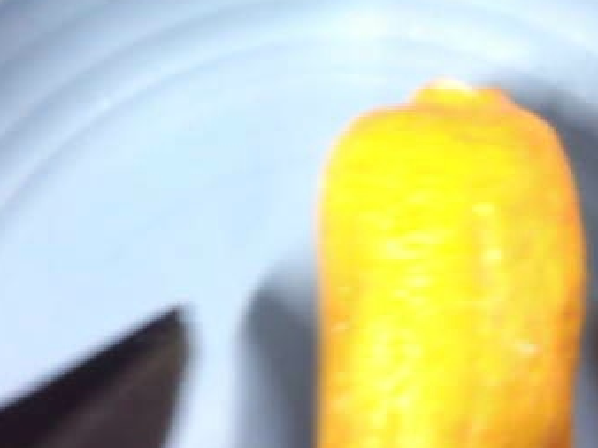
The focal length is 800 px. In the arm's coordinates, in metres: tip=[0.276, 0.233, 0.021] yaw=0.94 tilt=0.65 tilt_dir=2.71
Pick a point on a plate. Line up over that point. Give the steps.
Plate: pixel (94, 156)
Going straight down, the gripper lands at: (401, 325)
Gap right in the image ≈ -0.060 m
Gap up in the image ≈ 0.032 m
Image right, in the arm's axes = (cos(yaw), sin(yaw)) = (cos(0.94), sin(0.94)) = (0.590, 0.808)
Image up, in the arm's axes = (-sin(yaw), cos(yaw)) = (-0.808, 0.590)
Move = gap right × image right + gap up × image up = -0.060 × (0.590, 0.808) + 0.032 × (-0.808, 0.590) = (-0.061, -0.030) m
New position = tip + move = (0.276, 0.233) + (-0.061, -0.030) = (0.215, 0.203) m
Distance to move = √((-0.061)² + (-0.030)²) = 0.068 m
Lined up already (within 0.02 m)? 0.068 ≥ 0.02, so no
